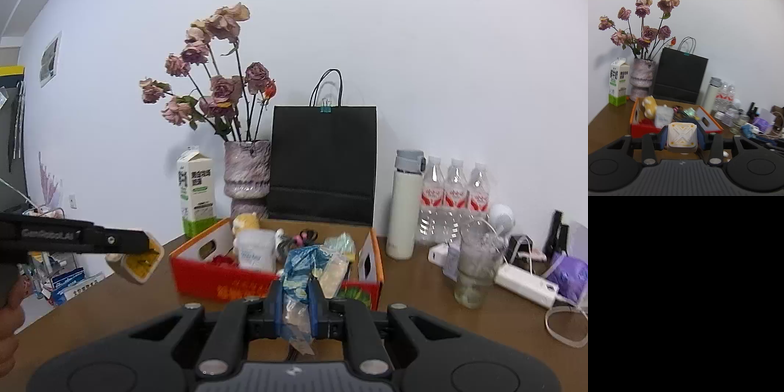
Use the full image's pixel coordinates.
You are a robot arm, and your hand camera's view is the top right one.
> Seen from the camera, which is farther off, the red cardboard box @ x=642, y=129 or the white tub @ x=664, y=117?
the white tub
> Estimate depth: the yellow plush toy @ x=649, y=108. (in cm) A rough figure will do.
45 cm
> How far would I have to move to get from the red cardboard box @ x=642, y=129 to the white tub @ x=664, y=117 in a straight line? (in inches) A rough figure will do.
5 in
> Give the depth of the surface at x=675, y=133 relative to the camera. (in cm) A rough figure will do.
13 cm
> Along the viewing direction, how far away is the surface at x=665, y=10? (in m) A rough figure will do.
0.33 m
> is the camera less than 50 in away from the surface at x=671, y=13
yes
